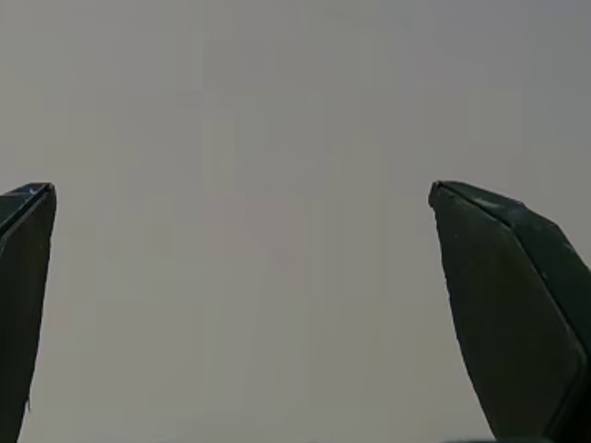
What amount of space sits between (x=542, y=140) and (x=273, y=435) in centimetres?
25.8

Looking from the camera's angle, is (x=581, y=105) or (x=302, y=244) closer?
(x=302, y=244)

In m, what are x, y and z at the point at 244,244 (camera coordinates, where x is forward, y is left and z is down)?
(0.309, 0.024, 0.011)

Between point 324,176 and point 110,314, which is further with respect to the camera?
point 324,176

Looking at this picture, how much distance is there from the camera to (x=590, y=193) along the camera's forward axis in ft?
1.228

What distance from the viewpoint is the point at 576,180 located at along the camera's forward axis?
1.253 ft

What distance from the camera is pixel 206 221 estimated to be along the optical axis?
0.316m

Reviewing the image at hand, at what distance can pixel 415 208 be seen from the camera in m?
0.345

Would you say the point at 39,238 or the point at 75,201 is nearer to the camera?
the point at 39,238

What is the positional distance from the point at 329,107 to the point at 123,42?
0.502ft

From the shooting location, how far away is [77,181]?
324mm

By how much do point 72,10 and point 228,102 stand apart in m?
0.170

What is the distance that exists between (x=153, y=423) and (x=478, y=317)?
0.159 meters

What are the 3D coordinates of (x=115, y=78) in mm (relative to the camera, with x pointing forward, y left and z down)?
(402, 114, -91)

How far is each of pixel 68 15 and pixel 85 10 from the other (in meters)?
0.015

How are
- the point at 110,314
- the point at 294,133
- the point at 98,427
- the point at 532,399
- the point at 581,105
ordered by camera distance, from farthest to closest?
the point at 581,105 > the point at 294,133 > the point at 110,314 > the point at 98,427 > the point at 532,399

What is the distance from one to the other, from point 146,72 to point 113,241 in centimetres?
15.8

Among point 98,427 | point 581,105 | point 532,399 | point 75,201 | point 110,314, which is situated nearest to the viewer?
point 532,399

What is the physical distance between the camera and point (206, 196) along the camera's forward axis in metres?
0.329

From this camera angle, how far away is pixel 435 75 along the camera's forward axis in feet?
1.489

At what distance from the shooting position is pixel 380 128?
0.395m

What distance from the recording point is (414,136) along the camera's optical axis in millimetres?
394

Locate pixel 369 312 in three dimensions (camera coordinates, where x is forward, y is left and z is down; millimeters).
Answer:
(289, -30, 38)
